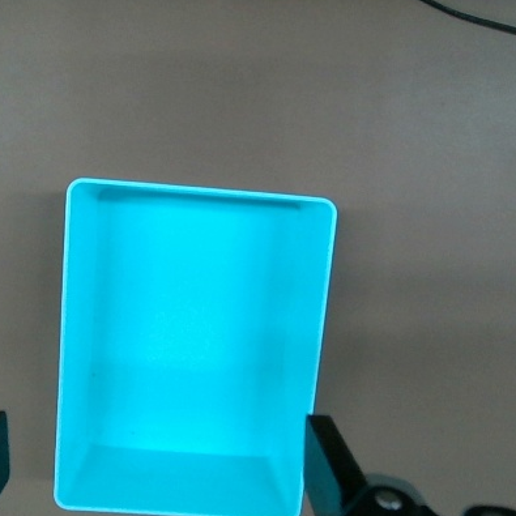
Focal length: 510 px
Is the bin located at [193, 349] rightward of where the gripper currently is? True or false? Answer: true
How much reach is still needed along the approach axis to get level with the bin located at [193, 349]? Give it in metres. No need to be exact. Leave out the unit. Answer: 0.35
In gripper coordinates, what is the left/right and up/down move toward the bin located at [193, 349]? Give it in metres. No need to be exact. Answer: 0.01 right and 0.09 down
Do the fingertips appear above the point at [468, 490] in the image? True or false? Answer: true
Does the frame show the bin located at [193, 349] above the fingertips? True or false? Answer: true
